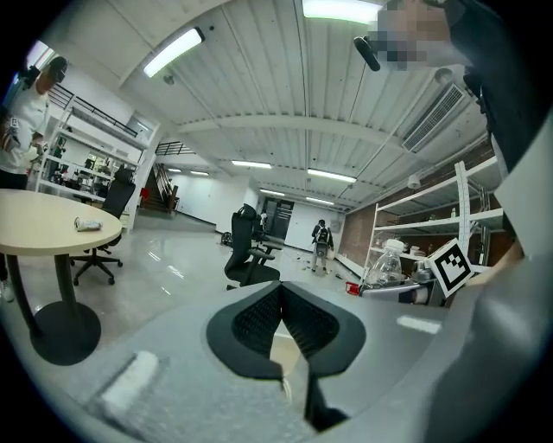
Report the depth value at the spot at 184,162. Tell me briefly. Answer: Estimated at 15.2 feet.
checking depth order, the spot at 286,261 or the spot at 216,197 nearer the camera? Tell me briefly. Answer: Closer: the spot at 286,261
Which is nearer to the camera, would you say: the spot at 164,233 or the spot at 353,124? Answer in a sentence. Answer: The spot at 353,124 is closer to the camera.
